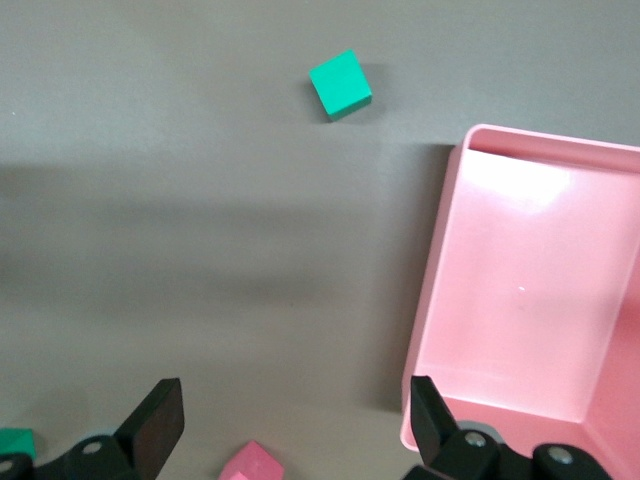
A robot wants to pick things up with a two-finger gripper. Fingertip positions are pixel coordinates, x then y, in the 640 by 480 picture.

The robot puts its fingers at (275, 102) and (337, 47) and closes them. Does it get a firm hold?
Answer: No

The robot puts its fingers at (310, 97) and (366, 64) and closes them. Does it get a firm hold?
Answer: Yes

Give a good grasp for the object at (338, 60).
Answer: [[312, 104], [371, 74]]

